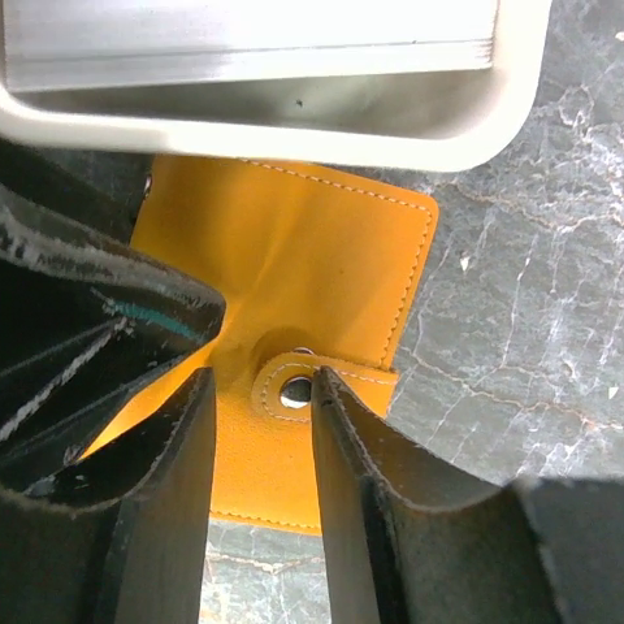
### Camera-to-white tray seen at (434,122) range?
[1] 11.1 cm
[2] 17.5 cm
[1] 11.1 cm

### I need to line up with the white tray seen at (434,122). How far sideways?
[1] 3.5 cm to the left
[2] 3.5 cm to the right
[2] 3.5 cm to the right

